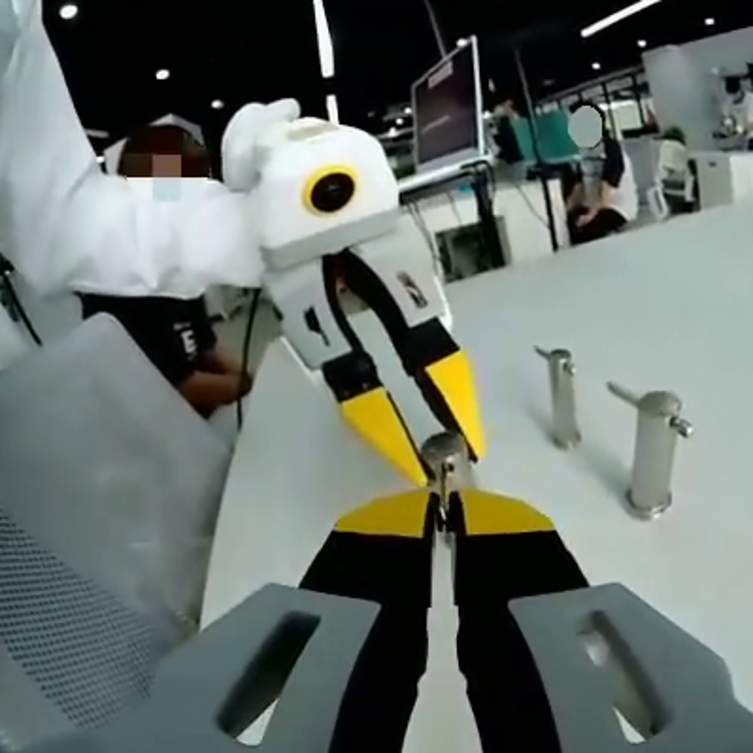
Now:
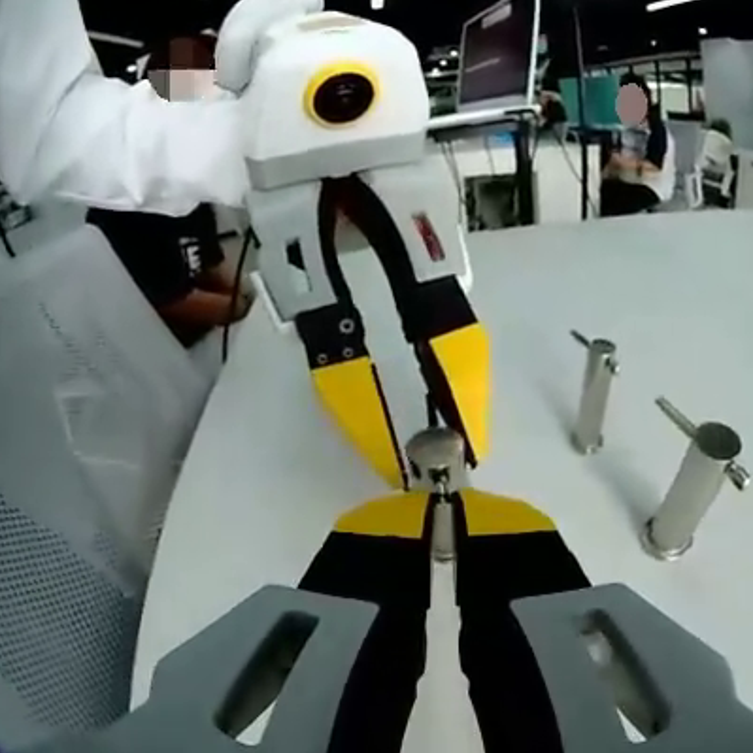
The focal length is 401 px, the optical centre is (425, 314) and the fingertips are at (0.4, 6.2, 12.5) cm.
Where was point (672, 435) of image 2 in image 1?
[624, 410]
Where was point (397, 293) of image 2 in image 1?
[394, 340]
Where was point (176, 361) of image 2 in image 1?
[198, 432]
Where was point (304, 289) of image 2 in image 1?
[323, 345]
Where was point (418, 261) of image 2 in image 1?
[407, 310]
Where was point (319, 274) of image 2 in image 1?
[334, 331]
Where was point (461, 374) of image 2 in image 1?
[454, 391]
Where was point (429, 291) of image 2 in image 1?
[419, 333]
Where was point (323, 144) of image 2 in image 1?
[321, 229]
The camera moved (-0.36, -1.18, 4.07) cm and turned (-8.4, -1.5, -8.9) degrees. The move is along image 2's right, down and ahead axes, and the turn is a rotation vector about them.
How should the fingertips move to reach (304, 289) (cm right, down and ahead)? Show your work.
In image 1: (323, 345)
Lens distortion: too large to triangulate
Estimated depth ≈ 14.0 cm
Right of the camera = (x - centre x) * depth / focal length = (304 - 425) * 14.0 / 401 = -4.2 cm
Down from the camera = (y - centre y) * depth / focal length = (289 - 314) * 14.0 / 401 = -0.9 cm
Offset = (right, down, depth) - fingertips = (-4.2, -0.9, 14.0) - (0.4, 6.2, 12.5) = (-4.6, -7.1, 1.5) cm
Between the fingers? no
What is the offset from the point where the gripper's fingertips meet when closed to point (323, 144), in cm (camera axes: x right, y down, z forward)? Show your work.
In image 1: (321, 229)
Lens distortion: too large to triangulate
Estimated depth ≈ 13.7 cm
Right of the camera ≈ -3.8 cm
Down from the camera ≈ -6.4 cm
Offset = (right, down, depth) - fingertips = (-3.8, -6.4, 13.7) - (0.4, 6.2, 12.5) = (-4.2, -12.6, 1.2) cm
Between the fingers? no
